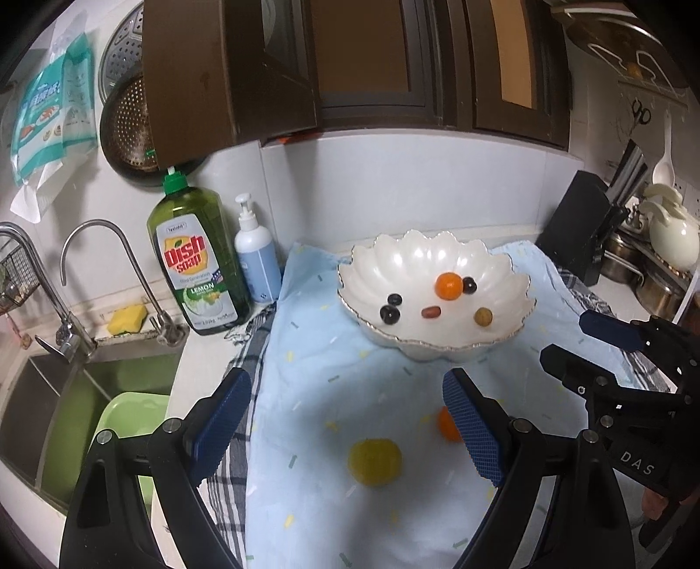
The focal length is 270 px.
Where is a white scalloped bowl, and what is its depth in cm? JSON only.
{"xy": [503, 272], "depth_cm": 38.1}
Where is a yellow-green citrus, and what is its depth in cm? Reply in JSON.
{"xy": [375, 461], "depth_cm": 19.3}
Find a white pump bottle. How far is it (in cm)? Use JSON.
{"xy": [257, 258], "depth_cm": 38.0}
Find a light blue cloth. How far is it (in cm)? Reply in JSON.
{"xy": [314, 377], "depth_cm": 31.5}
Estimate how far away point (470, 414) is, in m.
0.081
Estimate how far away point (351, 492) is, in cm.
20.2
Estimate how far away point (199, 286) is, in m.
0.338
